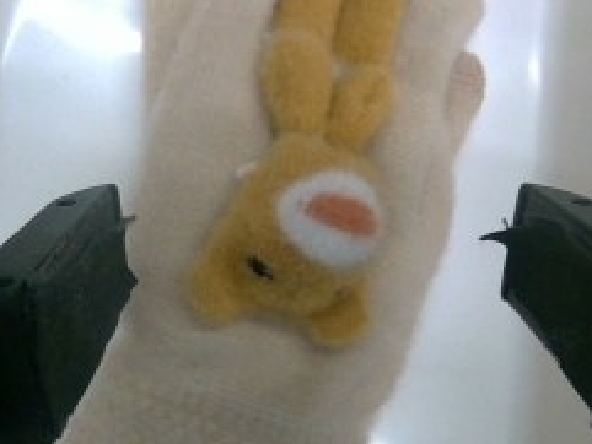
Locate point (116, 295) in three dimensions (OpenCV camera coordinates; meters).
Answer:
(-0.033, 0.014, 0.098)

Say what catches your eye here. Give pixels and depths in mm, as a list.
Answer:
- tan plush bear (310, 239): 109 mm
- glove (278, 339): 119 mm

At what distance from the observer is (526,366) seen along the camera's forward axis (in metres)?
0.189

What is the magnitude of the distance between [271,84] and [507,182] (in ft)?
0.327

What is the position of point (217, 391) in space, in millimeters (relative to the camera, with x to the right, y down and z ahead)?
(-15, 33, 103)

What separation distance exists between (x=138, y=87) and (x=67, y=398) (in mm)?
114

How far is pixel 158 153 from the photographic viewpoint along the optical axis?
0.123 meters

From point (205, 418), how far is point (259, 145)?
0.065 m

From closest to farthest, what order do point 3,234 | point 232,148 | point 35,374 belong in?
point 35,374 → point 232,148 → point 3,234

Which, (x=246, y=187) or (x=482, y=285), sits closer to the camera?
(x=246, y=187)

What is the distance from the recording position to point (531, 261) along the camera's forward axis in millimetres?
97

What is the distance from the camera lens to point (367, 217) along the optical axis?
111 mm

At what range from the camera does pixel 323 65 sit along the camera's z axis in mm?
139

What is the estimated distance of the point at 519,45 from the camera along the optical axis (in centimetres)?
19.5

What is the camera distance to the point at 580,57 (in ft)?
0.666

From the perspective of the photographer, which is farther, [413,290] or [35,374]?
[413,290]

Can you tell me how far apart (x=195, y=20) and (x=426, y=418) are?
14.4 centimetres

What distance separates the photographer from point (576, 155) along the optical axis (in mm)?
199
